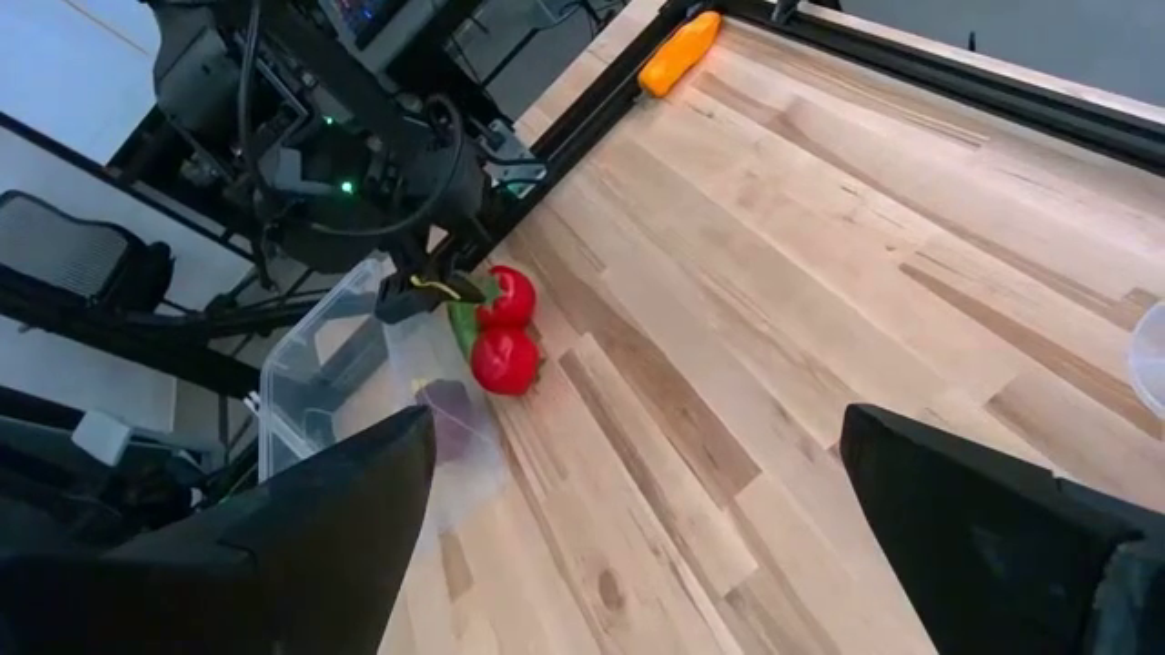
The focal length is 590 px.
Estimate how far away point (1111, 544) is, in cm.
5.9
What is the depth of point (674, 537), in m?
0.45
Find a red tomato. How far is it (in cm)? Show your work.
Position in the image: (503, 361)
Edges: (470, 361), (537, 361)
Apparent size = 537 - 470 = 67 px
Physical size: about 6.7 cm
Depth = focal length * physical size / apparent size = 590 * 6.7 / 67 = 59.0 cm
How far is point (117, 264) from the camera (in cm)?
288.7
